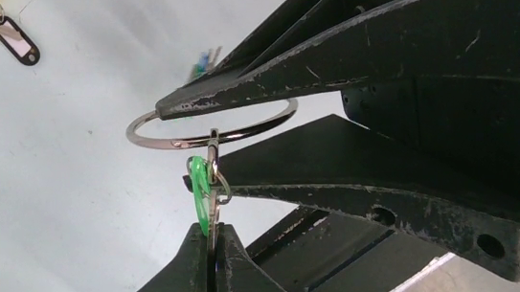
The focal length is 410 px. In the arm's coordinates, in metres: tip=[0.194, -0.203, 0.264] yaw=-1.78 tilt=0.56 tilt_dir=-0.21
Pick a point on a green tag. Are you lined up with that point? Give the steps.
Green tag: at (199, 181)
Where the gripper would land: (217, 117)
Gap right in the picture ~ -0.004 m
Gap up in the picture ~ 0.027 m (as if seen from straight overhead; perspective puts the point's pixel below the landing spot)
Picture right, in the arm's axes = (cos(yaw), sin(yaw)) = (cos(-1.78), sin(-1.78)) = (-0.208, -0.978)
Picture up, in the arm's axes = (-sin(yaw), cos(yaw)) = (0.978, -0.208)
Move = gap right * picture right + gap up * picture up = -0.004 * (-0.208, -0.978) + 0.027 * (0.978, -0.208) = (0.027, -0.002) m
Goal = tip + move = (0.194, -0.203) + (0.027, -0.002) = (0.221, -0.205) m
Distance to move = sqrt(0.027**2 + (-0.002)**2) = 0.027 m
Lined up (within 0.02 m)? 0.027 >= 0.02, so no
